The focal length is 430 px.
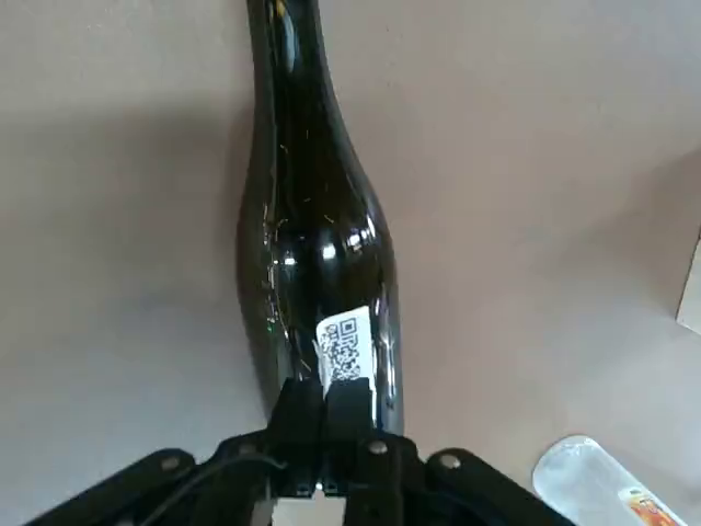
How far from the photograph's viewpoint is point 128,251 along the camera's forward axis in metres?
0.23

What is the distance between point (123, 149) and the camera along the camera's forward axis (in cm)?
20.9

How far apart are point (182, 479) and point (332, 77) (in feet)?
0.69

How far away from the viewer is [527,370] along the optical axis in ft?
1.30

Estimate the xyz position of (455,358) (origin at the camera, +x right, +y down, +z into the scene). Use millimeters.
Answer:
(85, 77, 355)

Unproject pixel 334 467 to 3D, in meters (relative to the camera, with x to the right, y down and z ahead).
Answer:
(-0.005, 0.047, 0.100)

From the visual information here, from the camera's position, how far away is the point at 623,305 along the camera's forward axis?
0.41m

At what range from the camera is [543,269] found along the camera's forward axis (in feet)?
1.15

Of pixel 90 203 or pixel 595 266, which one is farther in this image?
pixel 595 266

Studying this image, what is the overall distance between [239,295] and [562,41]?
25.7 cm

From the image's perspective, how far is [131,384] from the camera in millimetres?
261

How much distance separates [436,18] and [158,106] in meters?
0.16

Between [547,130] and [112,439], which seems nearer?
[112,439]

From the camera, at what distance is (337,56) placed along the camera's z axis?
227 millimetres

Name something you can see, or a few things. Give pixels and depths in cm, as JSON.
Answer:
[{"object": "small white label", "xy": [344, 347], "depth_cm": 20.2}]

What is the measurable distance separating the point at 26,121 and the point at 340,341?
0.575 ft

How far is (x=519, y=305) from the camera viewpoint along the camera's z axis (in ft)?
1.17

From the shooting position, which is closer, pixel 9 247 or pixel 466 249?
pixel 9 247
